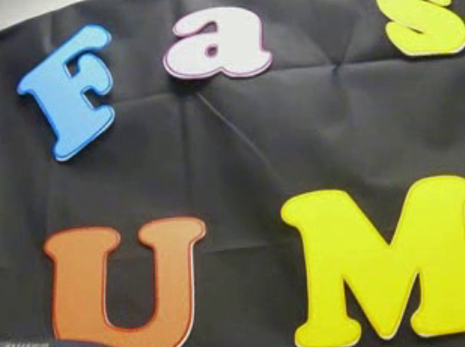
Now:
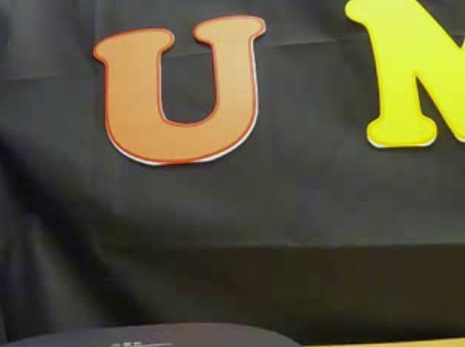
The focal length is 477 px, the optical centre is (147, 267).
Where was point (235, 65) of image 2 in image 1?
[175, 270]
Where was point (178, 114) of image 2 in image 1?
[120, 319]
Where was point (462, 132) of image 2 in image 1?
[386, 330]
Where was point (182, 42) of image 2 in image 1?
[127, 244]
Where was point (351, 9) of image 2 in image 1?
[286, 211]
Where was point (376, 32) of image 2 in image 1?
[309, 235]
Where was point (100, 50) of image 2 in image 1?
[50, 245]
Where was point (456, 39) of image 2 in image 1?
[386, 236]
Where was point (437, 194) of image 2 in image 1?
out of view
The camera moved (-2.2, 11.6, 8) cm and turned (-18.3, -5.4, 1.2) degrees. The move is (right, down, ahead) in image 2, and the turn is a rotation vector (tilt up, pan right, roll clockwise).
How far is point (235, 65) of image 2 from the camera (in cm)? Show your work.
In image 1: (175, 270)
Lens distortion: too large to triangulate
Estimated depth ≈ 72.5 cm
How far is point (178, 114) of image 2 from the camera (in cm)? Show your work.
In image 1: (120, 319)
Lens distortion: too large to triangulate
Estimated depth ≈ 78.2 cm
